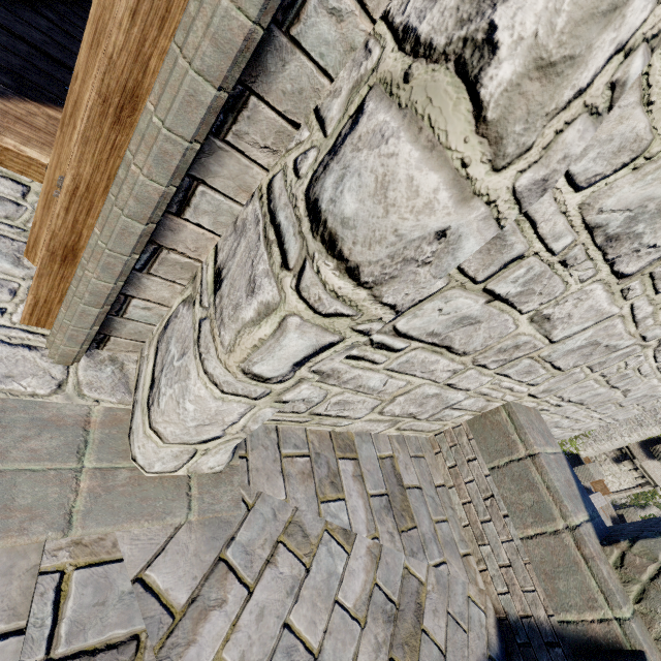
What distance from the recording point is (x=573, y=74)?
64cm

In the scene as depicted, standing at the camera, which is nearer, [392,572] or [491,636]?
[392,572]

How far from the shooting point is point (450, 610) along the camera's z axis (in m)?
2.75

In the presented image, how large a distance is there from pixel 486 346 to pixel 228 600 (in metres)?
2.08

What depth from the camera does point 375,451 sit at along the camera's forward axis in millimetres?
3162

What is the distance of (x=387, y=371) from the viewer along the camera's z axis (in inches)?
84.8

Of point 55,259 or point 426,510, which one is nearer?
point 55,259

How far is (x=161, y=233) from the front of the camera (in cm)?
141

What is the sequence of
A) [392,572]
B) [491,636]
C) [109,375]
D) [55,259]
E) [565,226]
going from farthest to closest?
1. [491,636]
2. [392,572]
3. [109,375]
4. [55,259]
5. [565,226]

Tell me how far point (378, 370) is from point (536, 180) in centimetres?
147

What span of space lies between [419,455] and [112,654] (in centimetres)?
301

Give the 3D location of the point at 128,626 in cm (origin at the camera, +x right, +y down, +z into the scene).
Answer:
(-87, 127, 142)

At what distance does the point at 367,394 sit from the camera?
2.40 metres

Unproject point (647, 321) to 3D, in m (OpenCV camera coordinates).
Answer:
(2.33, -0.06, 2.43)

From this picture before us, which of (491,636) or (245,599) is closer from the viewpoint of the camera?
(245,599)

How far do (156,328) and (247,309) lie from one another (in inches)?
39.2

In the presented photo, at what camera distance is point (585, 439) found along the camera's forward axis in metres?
30.8

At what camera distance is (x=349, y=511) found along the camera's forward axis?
259cm

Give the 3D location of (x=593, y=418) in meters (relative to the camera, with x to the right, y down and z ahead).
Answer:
(4.42, 1.49, 5.56)

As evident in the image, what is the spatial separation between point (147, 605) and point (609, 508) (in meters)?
42.6

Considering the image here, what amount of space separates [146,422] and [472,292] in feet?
5.69

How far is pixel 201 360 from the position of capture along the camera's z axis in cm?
133

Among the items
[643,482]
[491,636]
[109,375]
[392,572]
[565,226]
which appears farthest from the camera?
[643,482]
